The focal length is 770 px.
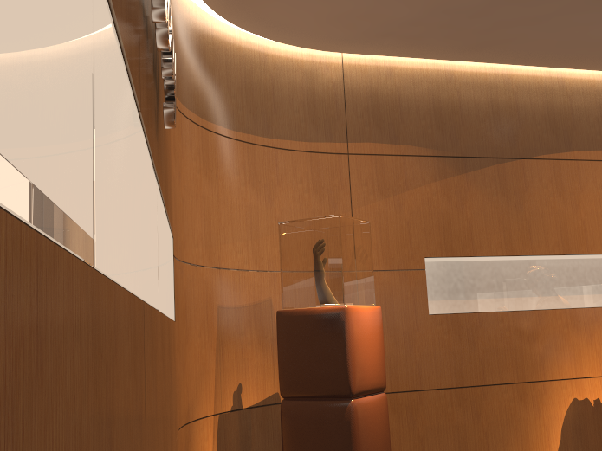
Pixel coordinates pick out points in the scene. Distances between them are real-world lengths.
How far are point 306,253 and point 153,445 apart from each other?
256 cm

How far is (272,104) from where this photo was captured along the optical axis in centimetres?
518

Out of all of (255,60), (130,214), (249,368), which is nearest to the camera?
(130,214)

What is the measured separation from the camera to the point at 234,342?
462cm

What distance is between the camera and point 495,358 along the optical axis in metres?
5.55

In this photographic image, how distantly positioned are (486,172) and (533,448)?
2019mm

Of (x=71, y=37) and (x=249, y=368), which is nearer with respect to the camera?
(x=71, y=37)

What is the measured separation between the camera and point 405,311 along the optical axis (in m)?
5.39

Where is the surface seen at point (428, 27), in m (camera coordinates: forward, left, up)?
(5.04, -0.84, 1.31)

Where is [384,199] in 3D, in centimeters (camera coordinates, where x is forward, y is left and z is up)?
(546, -59, 19)

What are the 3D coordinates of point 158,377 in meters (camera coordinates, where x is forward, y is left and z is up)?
(2.06, 0.38, -0.41)

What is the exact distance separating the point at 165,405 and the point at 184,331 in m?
1.61

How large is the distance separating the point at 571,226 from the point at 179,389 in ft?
11.5

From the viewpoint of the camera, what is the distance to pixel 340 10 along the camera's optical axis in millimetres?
4702

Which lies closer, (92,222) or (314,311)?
(92,222)

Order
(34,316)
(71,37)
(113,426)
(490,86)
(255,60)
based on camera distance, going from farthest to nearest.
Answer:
(490,86) > (255,60) > (113,426) > (71,37) > (34,316)

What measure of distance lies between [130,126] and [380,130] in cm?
422

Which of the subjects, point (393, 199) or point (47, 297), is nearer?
point (47, 297)

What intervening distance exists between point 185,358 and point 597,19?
3.44 m

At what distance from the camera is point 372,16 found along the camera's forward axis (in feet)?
15.8

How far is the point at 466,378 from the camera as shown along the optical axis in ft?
17.9

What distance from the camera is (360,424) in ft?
13.4

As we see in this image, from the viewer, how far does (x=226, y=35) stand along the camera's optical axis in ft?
16.1
